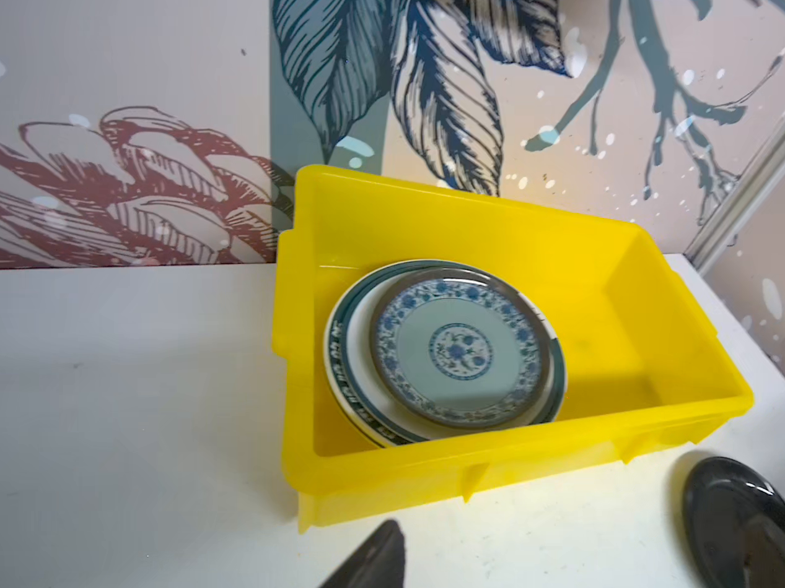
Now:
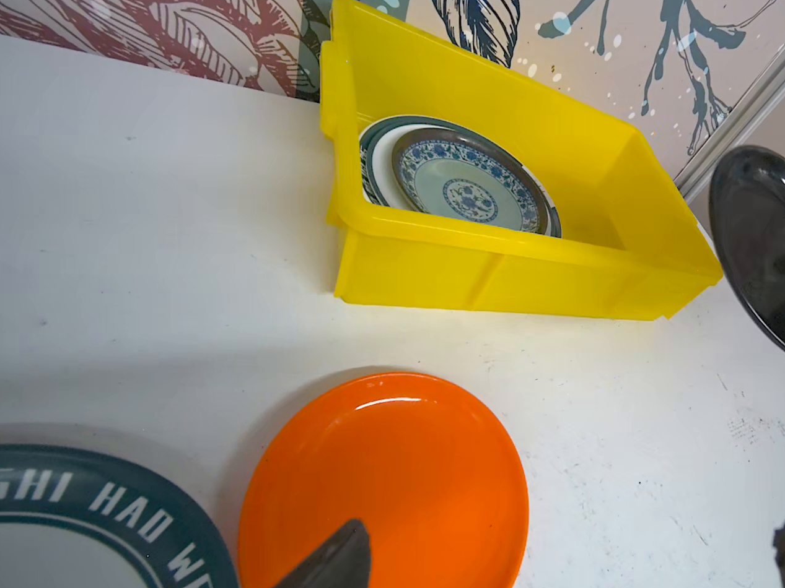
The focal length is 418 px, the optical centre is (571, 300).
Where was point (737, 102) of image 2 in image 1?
[745, 169]
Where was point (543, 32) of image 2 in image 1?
[530, 147]
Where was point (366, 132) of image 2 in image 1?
[342, 301]
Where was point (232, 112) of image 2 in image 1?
[198, 300]
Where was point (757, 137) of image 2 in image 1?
[772, 203]
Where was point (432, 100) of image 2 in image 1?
[414, 243]
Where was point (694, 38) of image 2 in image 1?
[692, 121]
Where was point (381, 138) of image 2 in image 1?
[359, 303]
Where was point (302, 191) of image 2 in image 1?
[272, 382]
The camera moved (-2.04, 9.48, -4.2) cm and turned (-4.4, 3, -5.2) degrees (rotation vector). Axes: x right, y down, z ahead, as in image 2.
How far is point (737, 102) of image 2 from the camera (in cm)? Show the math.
Same point in image 1: (745, 169)
Lens distortion: small, but non-square pixels can throw off triangulation
Estimated depth ≈ 73.3 cm
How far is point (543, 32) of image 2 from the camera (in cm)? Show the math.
Same point in image 1: (530, 147)
Lens distortion: small, but non-square pixels can throw off triangulation
Estimated depth ≈ 48.6 cm
